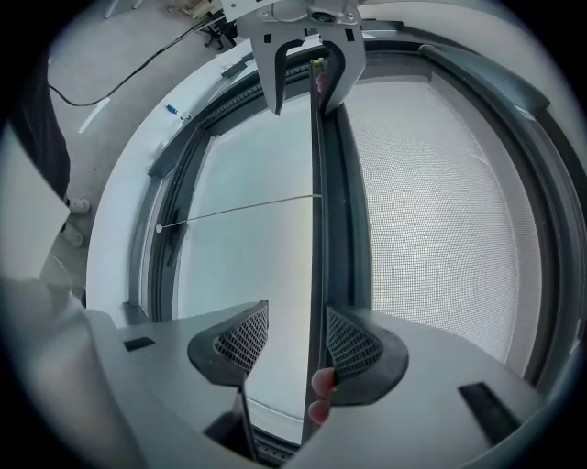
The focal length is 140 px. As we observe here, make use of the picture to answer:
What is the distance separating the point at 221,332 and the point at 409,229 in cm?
20.9

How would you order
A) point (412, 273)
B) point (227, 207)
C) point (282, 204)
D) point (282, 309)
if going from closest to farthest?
1. point (412, 273)
2. point (282, 309)
3. point (282, 204)
4. point (227, 207)

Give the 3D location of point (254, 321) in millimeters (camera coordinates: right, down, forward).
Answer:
(-30, 63, 88)

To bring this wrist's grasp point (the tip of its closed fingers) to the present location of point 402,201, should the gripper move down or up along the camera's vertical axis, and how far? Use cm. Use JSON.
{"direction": "up", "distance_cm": 9.7}

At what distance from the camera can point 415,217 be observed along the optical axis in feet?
0.466

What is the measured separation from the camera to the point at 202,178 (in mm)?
399

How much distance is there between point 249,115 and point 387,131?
415 mm

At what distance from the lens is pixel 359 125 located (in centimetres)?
21.7

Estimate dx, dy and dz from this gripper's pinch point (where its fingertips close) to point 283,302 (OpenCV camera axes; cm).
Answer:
(-1.2, 5.2, 9.4)

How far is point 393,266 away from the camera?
0.143 m

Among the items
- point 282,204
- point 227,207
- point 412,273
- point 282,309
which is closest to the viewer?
point 412,273

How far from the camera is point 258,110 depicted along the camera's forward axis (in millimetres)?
344

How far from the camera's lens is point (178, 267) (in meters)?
0.325

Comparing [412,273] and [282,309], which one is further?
[282,309]

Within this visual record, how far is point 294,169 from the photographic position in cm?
24.5

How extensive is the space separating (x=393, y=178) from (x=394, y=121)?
145mm

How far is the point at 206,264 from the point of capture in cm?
28.5

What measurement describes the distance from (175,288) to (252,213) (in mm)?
341

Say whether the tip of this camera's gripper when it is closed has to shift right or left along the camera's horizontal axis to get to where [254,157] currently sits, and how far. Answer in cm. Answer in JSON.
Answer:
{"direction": "left", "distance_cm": 9.4}

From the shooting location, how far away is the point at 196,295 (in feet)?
0.917

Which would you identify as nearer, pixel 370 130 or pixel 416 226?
pixel 416 226

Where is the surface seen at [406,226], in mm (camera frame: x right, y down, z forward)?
(138, -10, 145)

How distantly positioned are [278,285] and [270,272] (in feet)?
0.084

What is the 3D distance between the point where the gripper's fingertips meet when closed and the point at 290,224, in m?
0.139

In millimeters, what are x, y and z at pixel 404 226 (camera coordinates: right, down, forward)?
(134, -10, 146)

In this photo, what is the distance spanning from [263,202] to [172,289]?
38.0 cm

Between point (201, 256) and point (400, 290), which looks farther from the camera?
point (201, 256)
